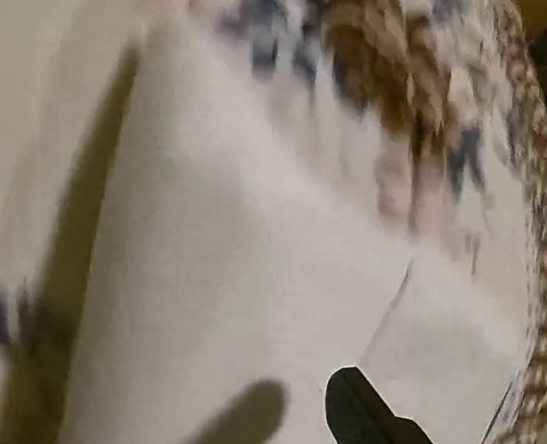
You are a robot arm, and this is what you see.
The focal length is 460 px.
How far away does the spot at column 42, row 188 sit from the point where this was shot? It's roughly 16.2 centimeters from the lens.
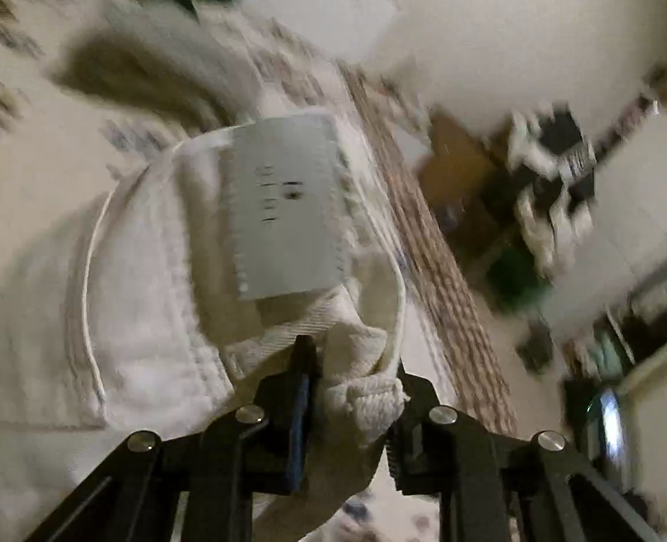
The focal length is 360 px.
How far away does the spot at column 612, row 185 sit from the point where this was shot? It's roughly 208.1 centimeters from the lens.
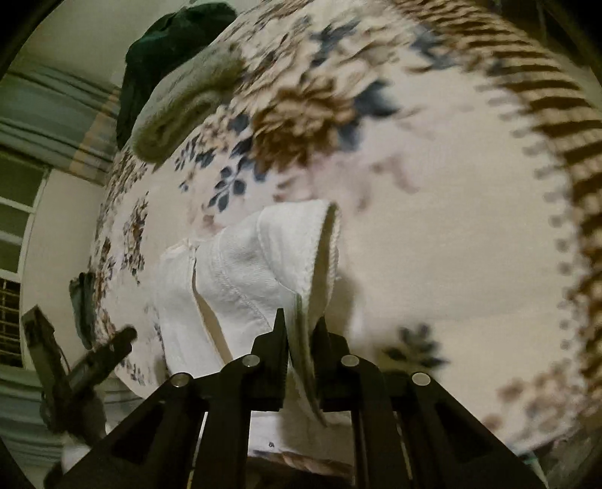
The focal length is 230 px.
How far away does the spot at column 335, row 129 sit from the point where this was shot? It's roughly 22.2 centimeters from the lens.
